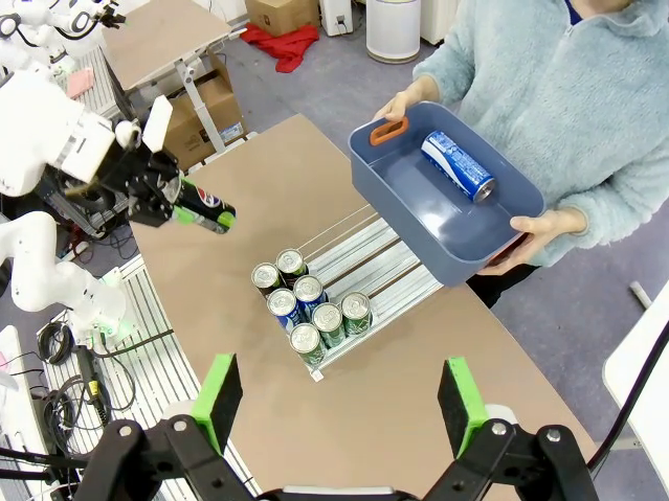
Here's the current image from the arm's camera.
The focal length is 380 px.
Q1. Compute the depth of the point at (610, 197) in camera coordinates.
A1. 51.3 centimetres.

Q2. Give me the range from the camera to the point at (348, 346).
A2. 74.8 centimetres.

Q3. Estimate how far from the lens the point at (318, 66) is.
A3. 257.1 centimetres.

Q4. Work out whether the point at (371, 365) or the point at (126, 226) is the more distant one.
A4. The point at (126, 226).

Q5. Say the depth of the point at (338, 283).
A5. 81.0 centimetres.

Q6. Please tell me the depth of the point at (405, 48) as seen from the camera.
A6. 237.8 centimetres.

